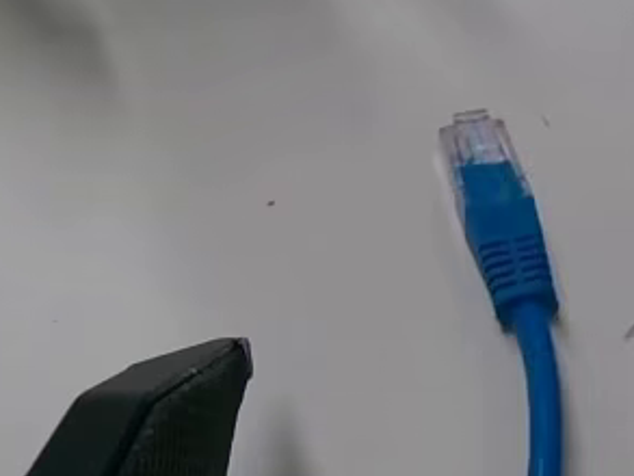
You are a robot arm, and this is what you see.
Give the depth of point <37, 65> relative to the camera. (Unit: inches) 7.1
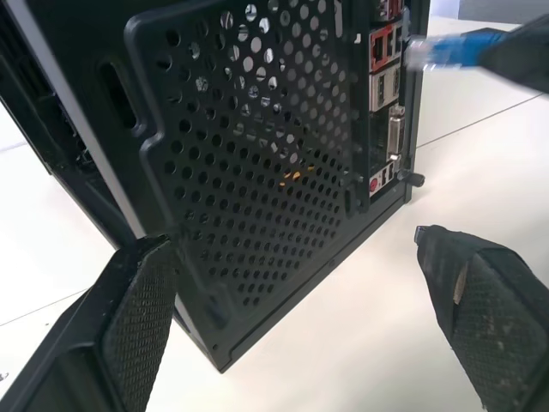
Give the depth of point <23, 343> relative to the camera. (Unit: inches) 8.4
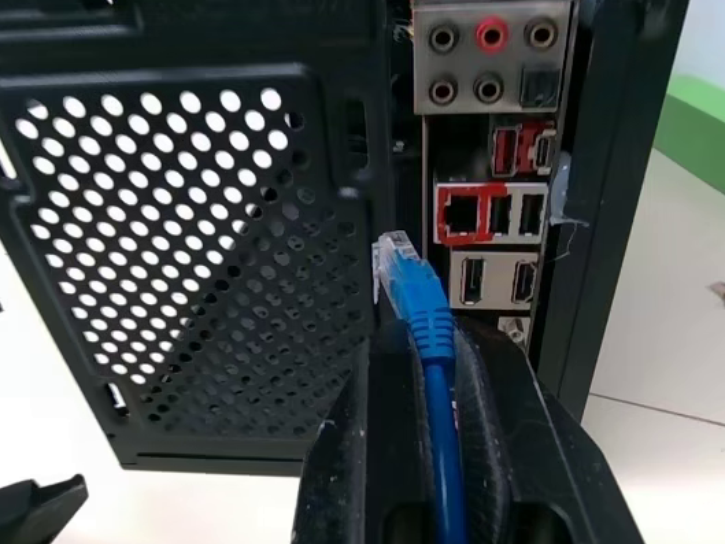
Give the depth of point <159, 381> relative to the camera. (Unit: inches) 7.7
